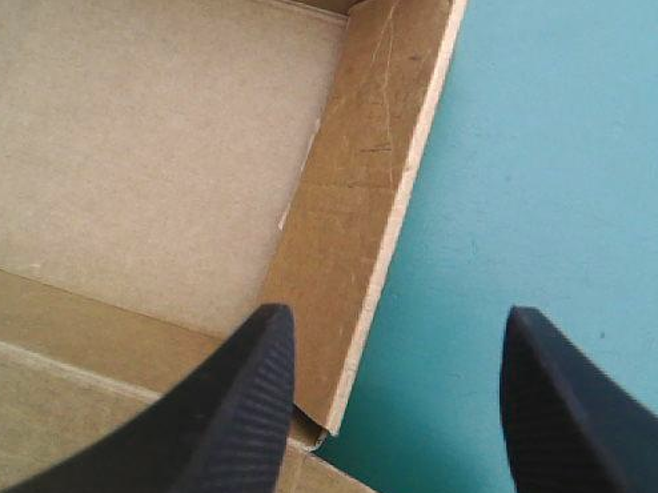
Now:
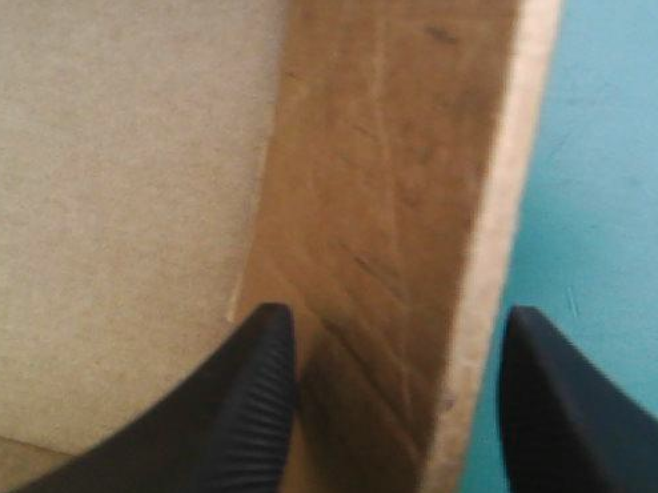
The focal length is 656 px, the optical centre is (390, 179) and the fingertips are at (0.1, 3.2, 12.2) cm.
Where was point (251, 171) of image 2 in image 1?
[303, 158]
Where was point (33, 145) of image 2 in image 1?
[184, 138]
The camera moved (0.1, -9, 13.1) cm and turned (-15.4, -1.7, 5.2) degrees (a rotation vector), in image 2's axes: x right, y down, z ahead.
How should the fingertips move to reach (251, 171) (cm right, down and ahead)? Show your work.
Same point in image 1: (303, 158)
Lens distortion: small
Without the rotation = (303, 158) rotated by (15.4, 1.7, -5.2) degrees = (310, -16)
Disparity in y = -16 - 171 = -187 px
Pixels from centre = -16 - 179 = -195 px
Depth = (focal length × move down - pixels from centre × move ahead) / disparity = (656 × (-9) - (-195) × 13.1) / (-187) = (-5904 - (-2554.5)) / (-187) = -3349.5 / (-187) = 17.9 cm
Right of the camera = (x - centre x) × depth / focal length = (251 - 390) × 17.9 / 656 = -3.8 cm
Down from the camera = (y - centre y) × depth / focal length = (171 - 179) × 17.9 / 656 = -0.2 cm
Offset = (right, down, depth) - fingertips = (-3.8, -0.2, 17.9) - (0.1, 3.2, 12.2) = (-3.9, -3.4, 5.7) cm
Would closing now pinch that exact spot? no
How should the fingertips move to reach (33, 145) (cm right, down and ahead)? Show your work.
Same point in image 1: (184, 138)
Lens distortion: small
Without the rotation = (184, 138) rotated by (15.4, 1.7, -5.2) degrees = (184, -26)
Disparity in y = -26 - 145 = -171 px
Pixels from centre = -26 - 179 = -205 px
Depth = (focal length × move down - pixels from centre × move ahead) / disparity = (656 × (-9) - (-205) × 13.1) / (-171) = (-5904 - (-2685.5)) / (-171) = -3218.5 / (-171) = 18.8 cm
Right of the camera = (x - centre x) × depth / focal length = (33 - 390) × 18.8 / 656 = -10.2 cm
Down from the camera = (y - centre y) × depth / focal length = (145 - 179) × 18.8 / 656 = -1.0 cm
Offset = (right, down, depth) - fingertips = (-10.2, -1.0, 18.8) - (0.1, 3.2, 12.2) = (-10.3, -4.2, 6.6) cm
Would closing now pinch that exact spot? no
